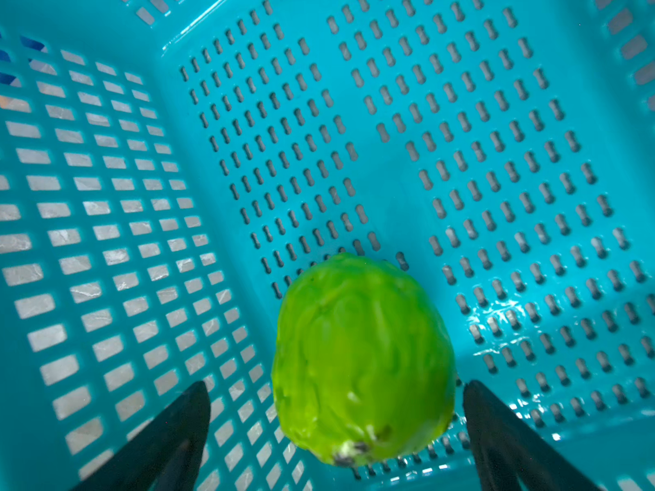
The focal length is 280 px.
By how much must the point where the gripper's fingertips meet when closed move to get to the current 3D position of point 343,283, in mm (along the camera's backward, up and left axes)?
(-2, 36, -2)

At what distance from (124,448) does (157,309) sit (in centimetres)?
6.3

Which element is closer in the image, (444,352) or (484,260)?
(444,352)

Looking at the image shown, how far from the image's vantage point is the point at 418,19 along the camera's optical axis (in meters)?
0.134

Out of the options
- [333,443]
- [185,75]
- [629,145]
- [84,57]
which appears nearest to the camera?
[333,443]

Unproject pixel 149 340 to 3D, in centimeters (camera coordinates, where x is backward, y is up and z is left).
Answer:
(-11.6, -3.6, 7.3)

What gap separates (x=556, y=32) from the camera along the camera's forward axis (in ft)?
0.388

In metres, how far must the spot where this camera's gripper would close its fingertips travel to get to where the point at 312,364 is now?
0.017

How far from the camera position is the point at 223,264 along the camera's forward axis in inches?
6.36

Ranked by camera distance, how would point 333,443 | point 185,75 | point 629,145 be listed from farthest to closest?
point 185,75 > point 629,145 > point 333,443

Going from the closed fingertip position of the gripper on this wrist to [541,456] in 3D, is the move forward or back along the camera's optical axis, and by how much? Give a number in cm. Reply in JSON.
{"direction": "back", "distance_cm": 3.4}

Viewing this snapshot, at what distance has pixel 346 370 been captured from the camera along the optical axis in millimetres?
86

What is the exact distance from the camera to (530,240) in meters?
0.128

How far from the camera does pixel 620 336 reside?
121 millimetres

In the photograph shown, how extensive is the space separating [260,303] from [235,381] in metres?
0.042

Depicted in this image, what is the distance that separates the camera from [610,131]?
0.378ft

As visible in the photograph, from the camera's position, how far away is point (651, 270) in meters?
0.116

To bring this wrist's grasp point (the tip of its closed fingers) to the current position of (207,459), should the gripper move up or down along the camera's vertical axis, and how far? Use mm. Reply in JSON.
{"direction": "down", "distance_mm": 33}

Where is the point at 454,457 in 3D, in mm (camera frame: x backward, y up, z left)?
(-144, -103, -67)

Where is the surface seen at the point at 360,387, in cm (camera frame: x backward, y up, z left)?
(-8.4, -4.0, -1.0)

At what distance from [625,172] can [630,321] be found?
0.204 ft

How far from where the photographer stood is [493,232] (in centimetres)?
13.2

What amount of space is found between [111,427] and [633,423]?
0.213 m

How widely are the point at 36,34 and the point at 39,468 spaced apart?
0.161 metres
